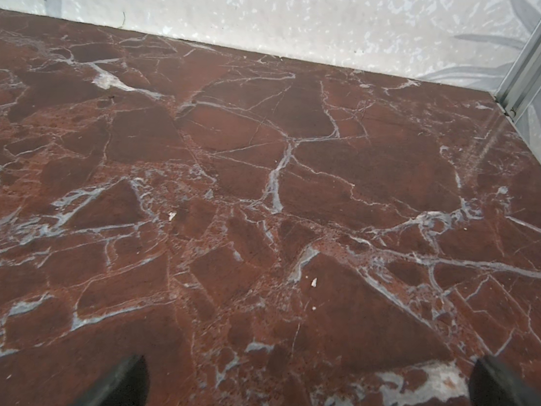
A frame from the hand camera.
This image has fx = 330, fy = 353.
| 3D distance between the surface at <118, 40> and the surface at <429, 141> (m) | 0.345 |
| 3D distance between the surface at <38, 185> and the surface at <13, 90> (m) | 0.117 |
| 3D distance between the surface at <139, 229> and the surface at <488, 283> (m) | 0.237 |
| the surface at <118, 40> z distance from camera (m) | 0.369 |
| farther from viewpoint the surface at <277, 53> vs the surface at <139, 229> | surface at <277, 53> |
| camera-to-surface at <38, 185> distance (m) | 0.237 |
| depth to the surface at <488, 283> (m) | 0.219 |
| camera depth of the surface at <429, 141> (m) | 0.316 |
